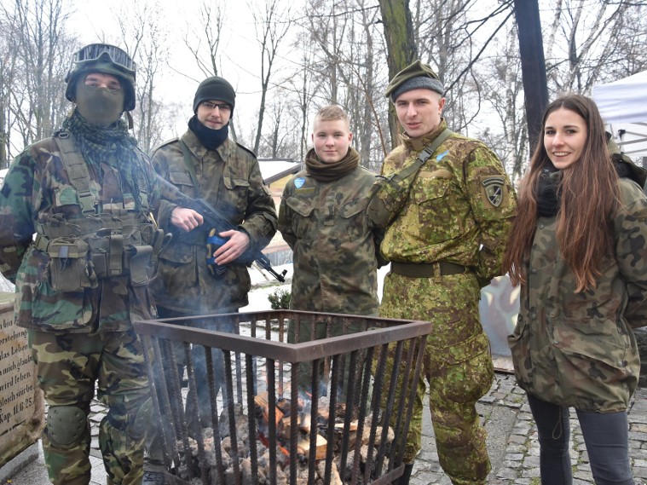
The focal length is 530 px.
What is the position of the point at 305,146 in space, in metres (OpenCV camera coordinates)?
(-0.92, -4.96, 27.40)

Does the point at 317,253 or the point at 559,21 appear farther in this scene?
the point at 559,21

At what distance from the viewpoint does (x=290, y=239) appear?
3.60 m

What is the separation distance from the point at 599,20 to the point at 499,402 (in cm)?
1152

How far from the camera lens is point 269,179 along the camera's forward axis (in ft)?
36.4

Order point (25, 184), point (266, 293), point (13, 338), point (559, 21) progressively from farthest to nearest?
point (559, 21) → point (266, 293) → point (13, 338) → point (25, 184)

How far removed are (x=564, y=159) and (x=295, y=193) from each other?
5.65ft

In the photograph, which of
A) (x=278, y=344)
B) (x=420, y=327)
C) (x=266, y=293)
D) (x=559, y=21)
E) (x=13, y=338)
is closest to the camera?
(x=278, y=344)

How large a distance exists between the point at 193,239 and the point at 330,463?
73.4 inches

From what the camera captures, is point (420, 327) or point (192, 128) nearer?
point (420, 327)

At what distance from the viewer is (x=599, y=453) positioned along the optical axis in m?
2.04

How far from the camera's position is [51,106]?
2382 centimetres

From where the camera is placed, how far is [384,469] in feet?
6.86

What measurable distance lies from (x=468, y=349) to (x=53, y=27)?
80.8ft

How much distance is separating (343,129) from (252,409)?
2015 mm

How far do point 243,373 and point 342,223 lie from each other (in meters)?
2.31

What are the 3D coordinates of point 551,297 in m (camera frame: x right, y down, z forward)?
(0.93, 0.22, 2.15)

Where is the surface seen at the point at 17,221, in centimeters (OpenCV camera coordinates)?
(-142, -10, 250)

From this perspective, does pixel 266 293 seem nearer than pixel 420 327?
No

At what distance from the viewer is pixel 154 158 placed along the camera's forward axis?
3273 millimetres

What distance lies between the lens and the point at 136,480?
2606mm

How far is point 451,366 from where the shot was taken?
249 centimetres

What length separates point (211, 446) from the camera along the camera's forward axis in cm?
210
